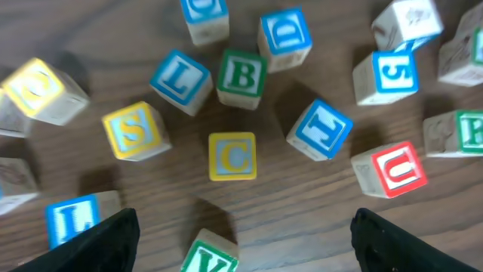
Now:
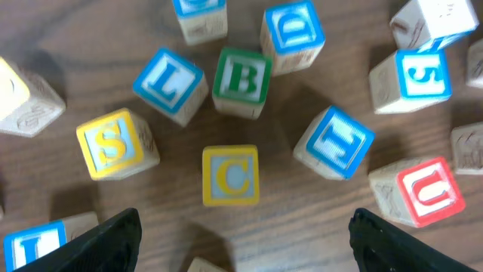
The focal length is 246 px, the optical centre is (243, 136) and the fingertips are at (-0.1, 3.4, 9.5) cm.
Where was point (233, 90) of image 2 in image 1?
[234, 85]
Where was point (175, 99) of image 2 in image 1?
[186, 93]
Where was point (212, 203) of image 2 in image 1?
[217, 179]
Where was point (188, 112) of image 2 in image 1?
[196, 104]
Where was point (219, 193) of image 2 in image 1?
[223, 170]
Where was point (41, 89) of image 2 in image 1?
[71, 85]
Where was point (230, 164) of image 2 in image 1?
[232, 147]
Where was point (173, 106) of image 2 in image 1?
[184, 98]
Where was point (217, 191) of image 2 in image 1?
[221, 169]
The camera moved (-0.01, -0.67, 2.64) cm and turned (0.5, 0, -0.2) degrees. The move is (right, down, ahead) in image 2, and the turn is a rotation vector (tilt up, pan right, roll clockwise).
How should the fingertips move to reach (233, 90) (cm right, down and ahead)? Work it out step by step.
Match in image 1: (234, 85)
Lens distortion: small
Corrected for the turn = (234, 85) rotated by (-0.5, 0, 0.2) degrees = (234, 87)
Shift in y = 87 − 90 = -3 px, too small to triangulate
Depth by eye ≈ 13.7 cm
Right of the camera = (x − centre x) × depth ÷ focal length = (233 − 243) × 13.7 ÷ 246 = -0.6 cm
Down from the camera = (y − centre y) × depth ÷ focal length = (90 − 136) × 13.7 ÷ 246 = -2.6 cm
Offset = (right, down, depth) − fingertips = (-0.6, -2.6, 13.7) − (-0.1, 3.4, 9.5) = (-0.5, -6.0, 4.2) cm
If I closed now, would that point be between the fingertips? no
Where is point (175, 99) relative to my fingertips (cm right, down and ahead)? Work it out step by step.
Match in image 1: (186, 93)
Lens distortion: small
Corrected for the turn = (186, 93) rotated by (-0.5, 0, 0.2) degrees = (186, 95)
Shift in x = 186 − 175 = 11 px
Pixels from centre = 186 − 243 = -57 px
Depth = (focal length × move right − pixels from centre × move ahead) ÷ shift = (246 × (-0.01) − (-57) × 2.64) ÷ 11 = (-2.46 − (-150.48)) ÷ 11 = 148.02 ÷ 11 = 13.5 cm
Right of the camera = (x − centre x) × depth ÷ focal length = (175 − 243) × 13.5 ÷ 246 = -3.7 cm
Down from the camera = (y − centre y) × depth ÷ focal length = (99 − 136) × 13.5 ÷ 246 = -2.0 cm
Offset = (right, down, depth) − fingertips = (-3.7, -2.0, 13.5) − (-0.1, 3.4, 9.5) = (-3.6, -5.4, 4.0) cm
If I closed now, would that point be between the fingertips? no
